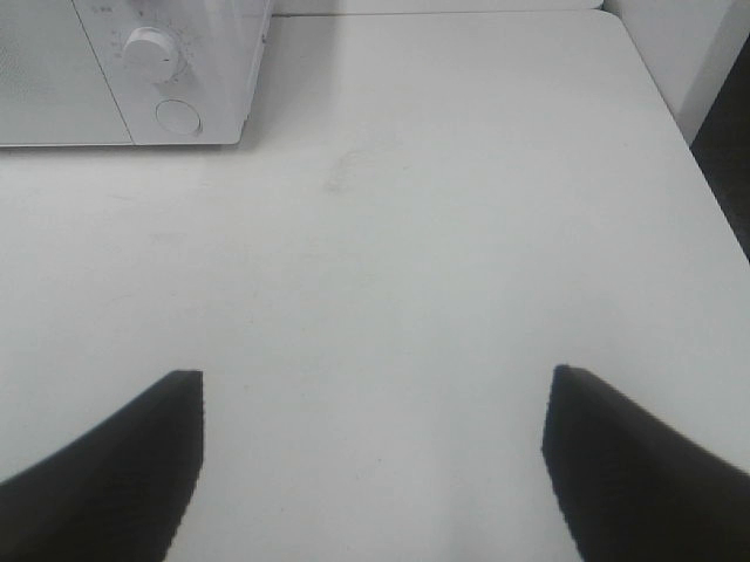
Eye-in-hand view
(1) Distance of the microwave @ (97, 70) from the gripper fingertips? [millimetres]
Solution: About 439 mm.
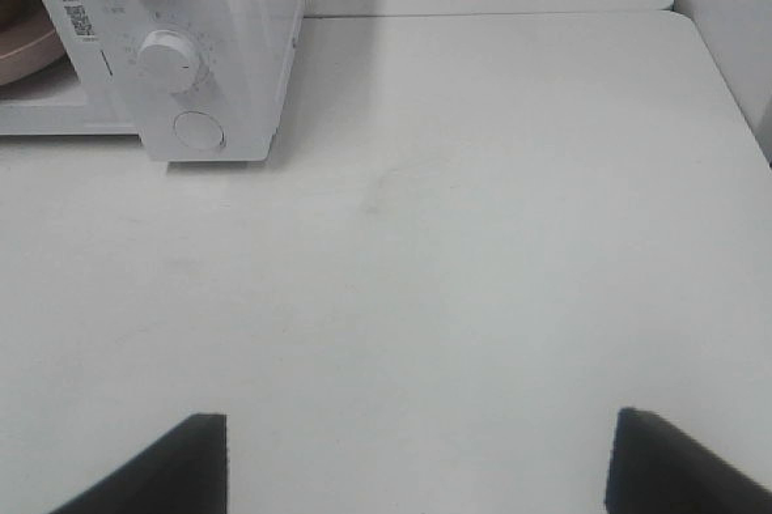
(2) Distance of the microwave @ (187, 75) from the gripper fingertips? [millimetres]
Solution: About 393 mm.
